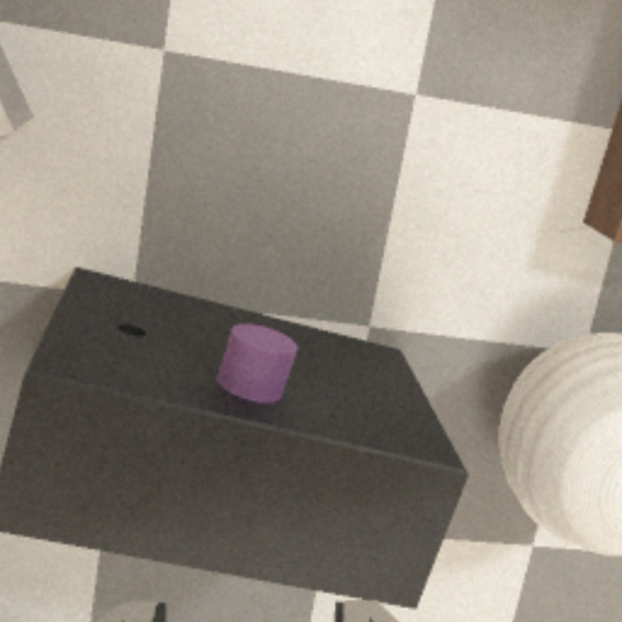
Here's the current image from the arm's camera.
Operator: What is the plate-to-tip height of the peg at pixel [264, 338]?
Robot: Around 0.8 cm
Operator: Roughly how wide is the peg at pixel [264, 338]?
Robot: Around 1.1 cm
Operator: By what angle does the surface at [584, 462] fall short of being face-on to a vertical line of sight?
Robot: Around 39°
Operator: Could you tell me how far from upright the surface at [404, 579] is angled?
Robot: Around 90°
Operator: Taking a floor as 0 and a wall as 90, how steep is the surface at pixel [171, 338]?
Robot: Around 90°
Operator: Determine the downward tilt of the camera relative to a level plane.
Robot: Around 69°
